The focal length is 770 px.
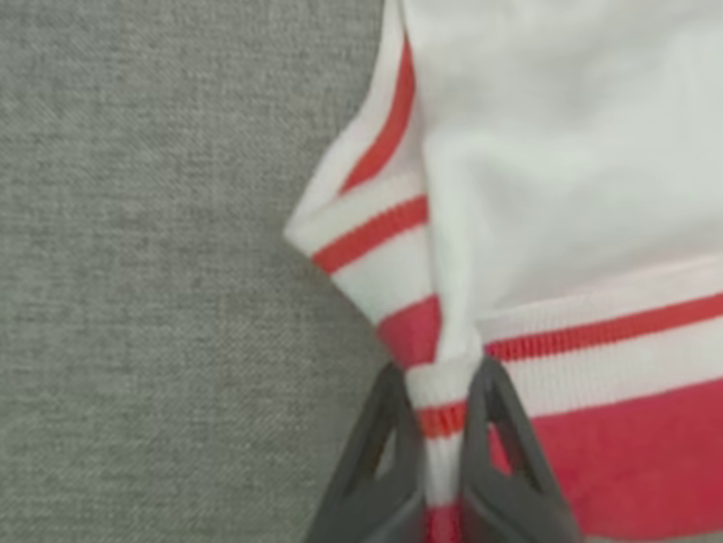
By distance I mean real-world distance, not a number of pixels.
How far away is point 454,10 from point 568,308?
62 mm

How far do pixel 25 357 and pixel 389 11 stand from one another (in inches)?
3.54

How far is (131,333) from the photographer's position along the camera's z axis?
131 mm

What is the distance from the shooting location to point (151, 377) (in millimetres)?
129

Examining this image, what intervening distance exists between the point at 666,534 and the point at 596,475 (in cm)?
1.9

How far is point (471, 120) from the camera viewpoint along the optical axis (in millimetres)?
133

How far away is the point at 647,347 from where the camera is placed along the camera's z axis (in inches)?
5.05

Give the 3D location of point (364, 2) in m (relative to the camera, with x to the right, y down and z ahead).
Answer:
(0.001, -0.051, 0.147)

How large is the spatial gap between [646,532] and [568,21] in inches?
3.81

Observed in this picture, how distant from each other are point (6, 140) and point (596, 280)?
0.105 m

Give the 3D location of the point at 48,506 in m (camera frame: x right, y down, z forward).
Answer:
(-0.051, 0.039, 0.125)

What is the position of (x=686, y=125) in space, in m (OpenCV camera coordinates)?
(0.059, -0.027, 0.136)

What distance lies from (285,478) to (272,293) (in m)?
0.032

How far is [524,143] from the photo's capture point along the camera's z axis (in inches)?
5.16

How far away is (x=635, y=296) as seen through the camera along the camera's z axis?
0.131 m

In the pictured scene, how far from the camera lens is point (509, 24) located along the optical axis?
0.479ft

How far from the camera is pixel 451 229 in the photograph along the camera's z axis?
0.123 metres

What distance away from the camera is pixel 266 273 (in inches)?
5.27
